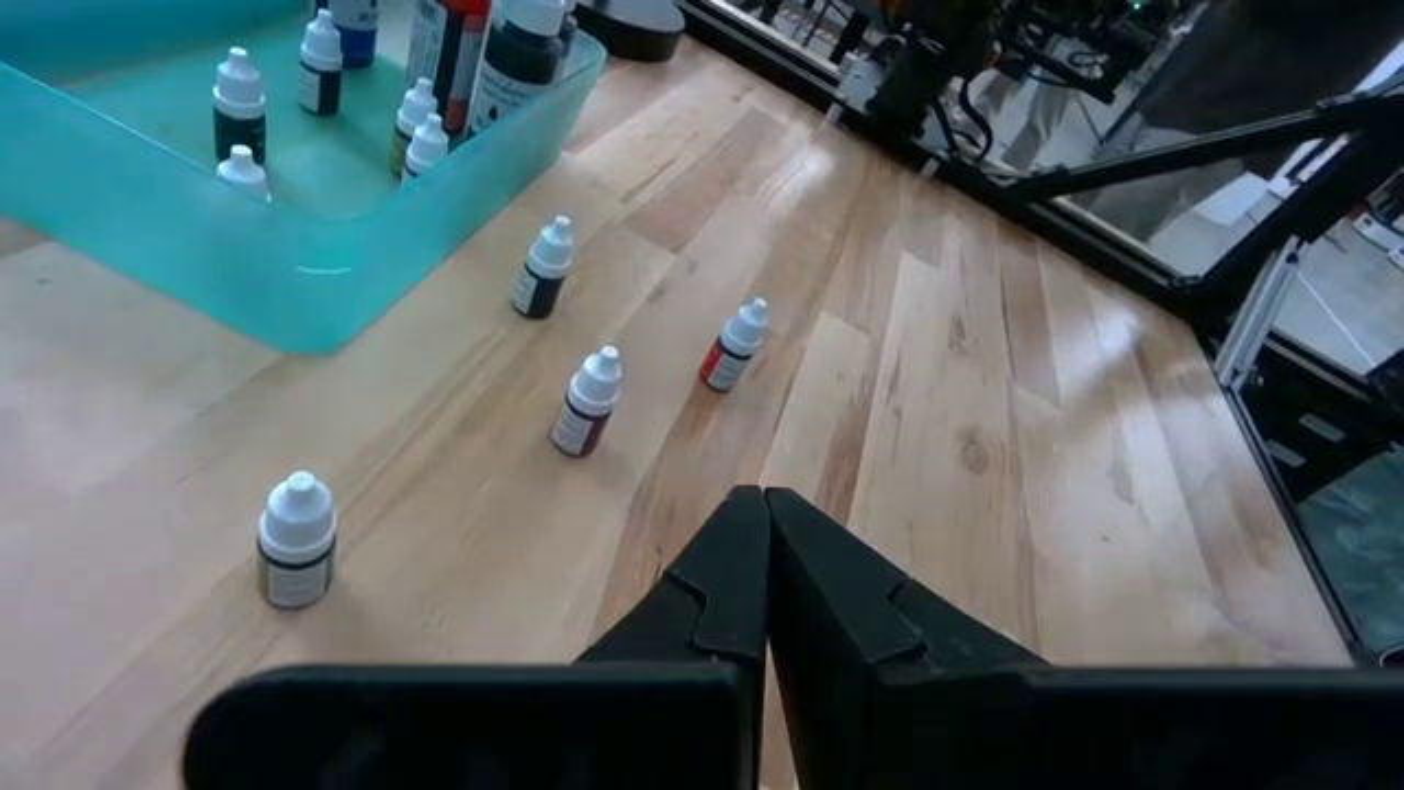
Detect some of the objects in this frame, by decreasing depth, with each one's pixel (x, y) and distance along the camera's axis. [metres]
small white dropper bottle: [321, 49], 0.344 m
black bottle: [523, 55], 0.342 m
small white dropper bottle: [417, 104], 0.331 m
small white dropper bottle: [740, 336], 0.326 m
small white dropper bottle: [428, 145], 0.318 m
small white dropper bottle: [547, 264], 0.307 m
black bottle: [238, 93], 0.294 m
small white dropper bottle: [593, 391], 0.263 m
small white dropper bottle: [240, 170], 0.251 m
teal plastic bin: [106, 134], 0.210 m
small white dropper bottle: [299, 521], 0.184 m

